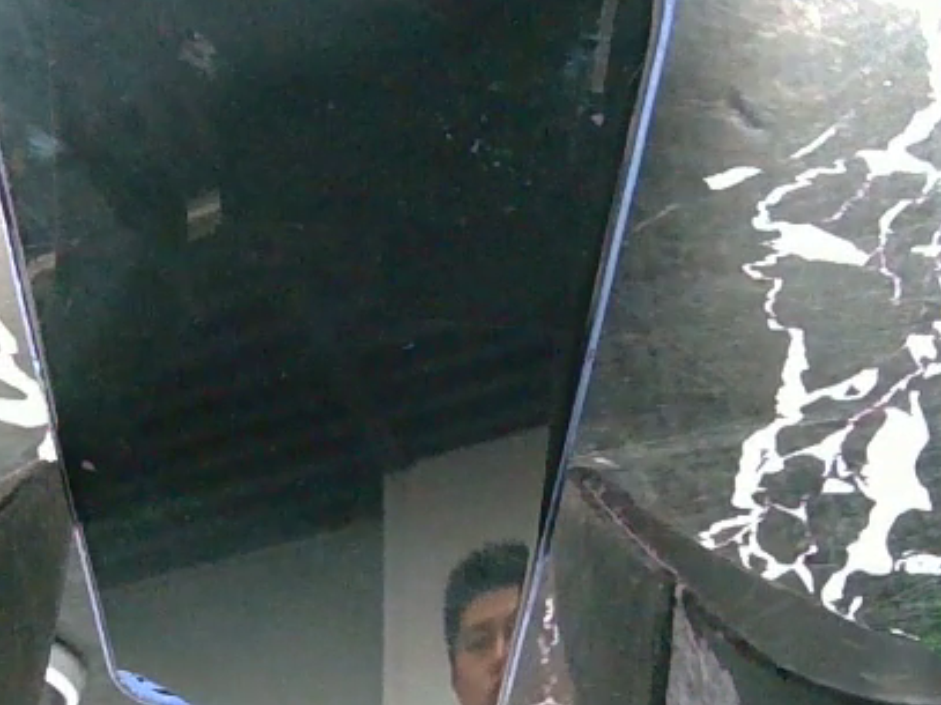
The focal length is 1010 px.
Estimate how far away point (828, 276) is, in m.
0.141
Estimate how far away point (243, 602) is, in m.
0.157
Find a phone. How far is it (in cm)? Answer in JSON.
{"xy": [304, 241], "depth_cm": 11.8}
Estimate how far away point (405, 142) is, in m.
0.109
